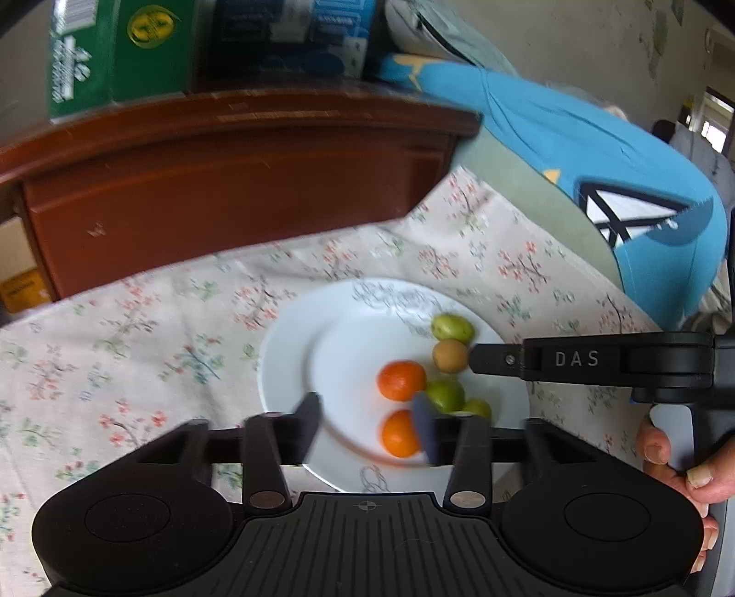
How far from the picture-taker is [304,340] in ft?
0.838

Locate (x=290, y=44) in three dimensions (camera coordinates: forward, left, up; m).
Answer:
(0.361, 0.111, 0.386)

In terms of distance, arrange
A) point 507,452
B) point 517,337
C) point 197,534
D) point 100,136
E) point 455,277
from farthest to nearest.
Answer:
1. point 455,277
2. point 517,337
3. point 100,136
4. point 507,452
5. point 197,534

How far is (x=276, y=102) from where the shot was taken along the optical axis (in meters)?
0.218

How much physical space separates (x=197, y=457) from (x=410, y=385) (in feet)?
0.532

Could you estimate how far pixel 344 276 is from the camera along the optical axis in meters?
0.333

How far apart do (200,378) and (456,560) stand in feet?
0.733

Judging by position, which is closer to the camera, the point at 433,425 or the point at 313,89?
the point at 433,425

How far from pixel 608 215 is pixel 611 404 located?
18.0 centimetres

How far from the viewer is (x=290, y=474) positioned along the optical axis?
18.9 cm

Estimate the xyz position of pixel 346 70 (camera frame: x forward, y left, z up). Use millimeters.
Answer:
(401, 33, 356)

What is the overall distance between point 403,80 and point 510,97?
18.6 cm

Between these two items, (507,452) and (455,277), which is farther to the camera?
(455,277)

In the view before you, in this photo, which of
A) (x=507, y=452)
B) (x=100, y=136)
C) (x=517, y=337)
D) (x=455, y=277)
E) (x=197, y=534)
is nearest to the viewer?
(x=197, y=534)

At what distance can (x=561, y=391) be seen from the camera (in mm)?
271

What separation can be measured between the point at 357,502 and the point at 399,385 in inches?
6.25

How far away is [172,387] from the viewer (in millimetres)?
210

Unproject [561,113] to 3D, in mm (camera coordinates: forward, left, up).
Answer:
(251, -187, 199)

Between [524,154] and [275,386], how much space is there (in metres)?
0.322

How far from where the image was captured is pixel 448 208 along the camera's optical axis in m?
0.363

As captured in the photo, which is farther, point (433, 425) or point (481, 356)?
point (481, 356)

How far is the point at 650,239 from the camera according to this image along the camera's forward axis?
0.712 ft

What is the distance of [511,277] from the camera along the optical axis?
0.343 m
